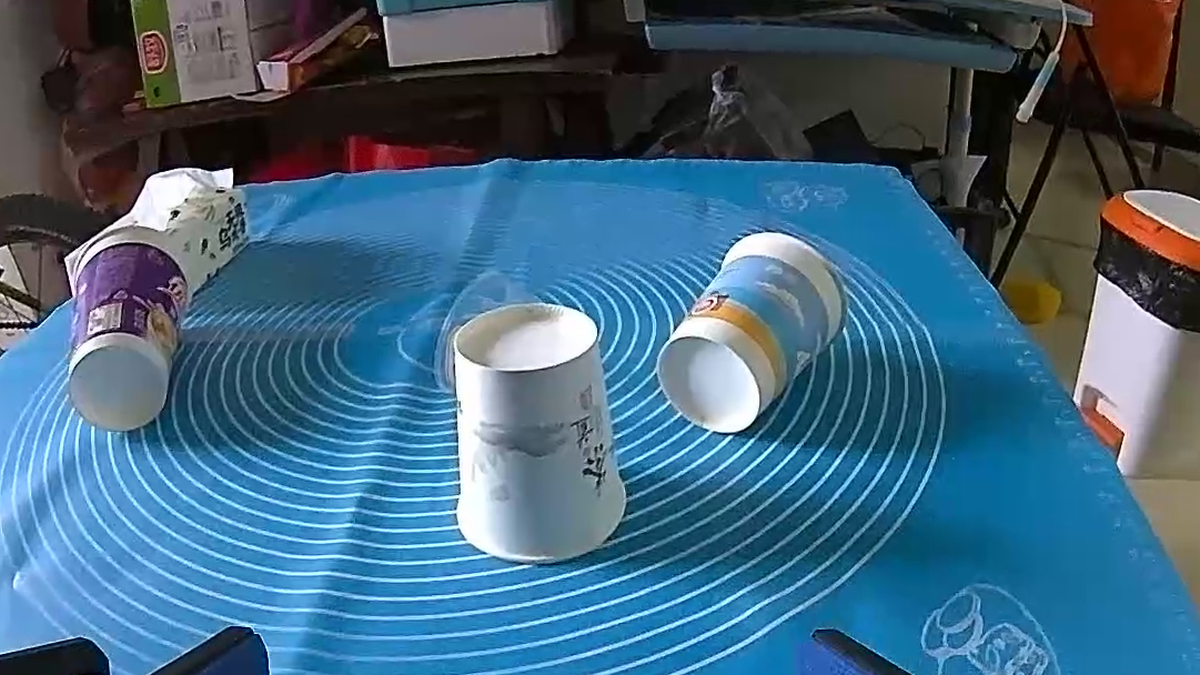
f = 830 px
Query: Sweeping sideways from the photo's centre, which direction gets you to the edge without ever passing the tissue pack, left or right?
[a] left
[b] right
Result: [b]
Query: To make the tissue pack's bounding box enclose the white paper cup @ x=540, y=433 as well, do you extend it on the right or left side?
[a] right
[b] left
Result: [a]
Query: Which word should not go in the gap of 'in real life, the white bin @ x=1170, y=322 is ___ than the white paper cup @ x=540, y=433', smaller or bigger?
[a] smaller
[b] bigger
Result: [a]
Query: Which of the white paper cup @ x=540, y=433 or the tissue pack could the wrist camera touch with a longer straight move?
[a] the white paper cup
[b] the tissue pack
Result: [b]
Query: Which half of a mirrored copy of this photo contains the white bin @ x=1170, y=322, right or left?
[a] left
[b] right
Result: [a]
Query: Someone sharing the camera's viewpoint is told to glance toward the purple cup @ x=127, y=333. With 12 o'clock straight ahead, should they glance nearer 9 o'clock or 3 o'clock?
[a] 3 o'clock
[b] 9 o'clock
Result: [b]
